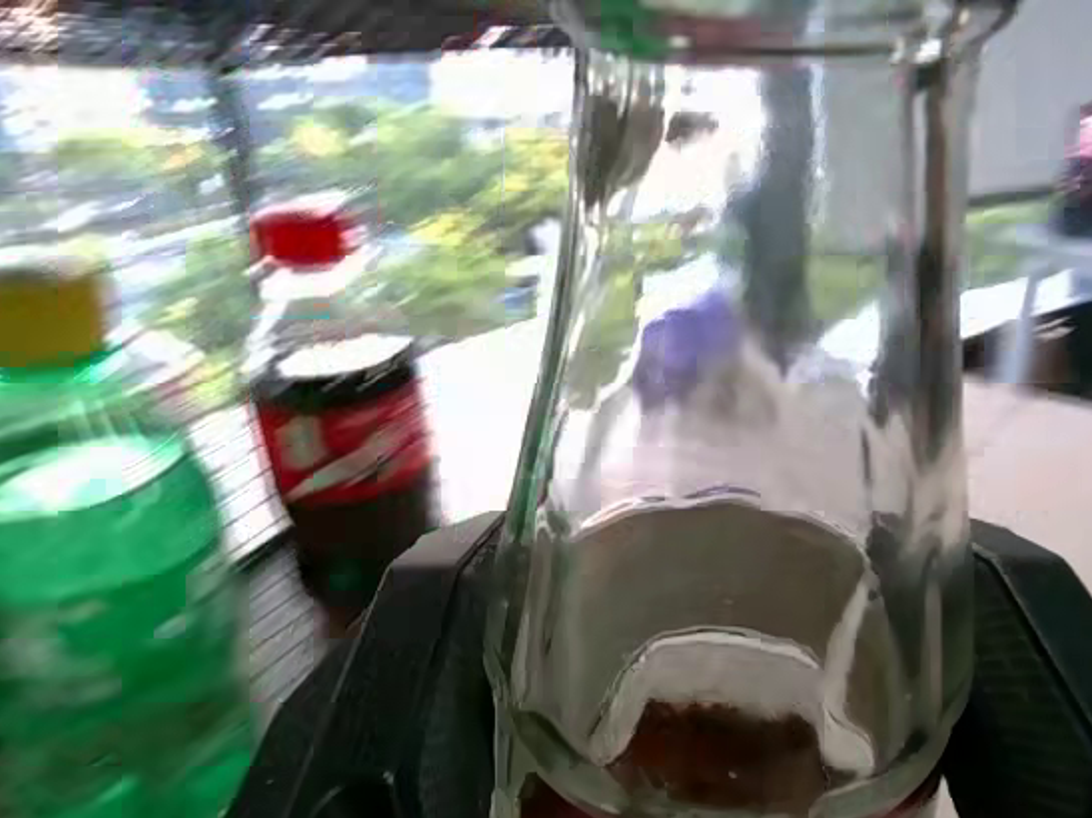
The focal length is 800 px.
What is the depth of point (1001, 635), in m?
0.069
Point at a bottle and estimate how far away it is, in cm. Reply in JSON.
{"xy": [763, 817], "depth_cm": 6.5}
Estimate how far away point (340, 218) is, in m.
0.249
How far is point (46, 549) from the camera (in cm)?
15.9
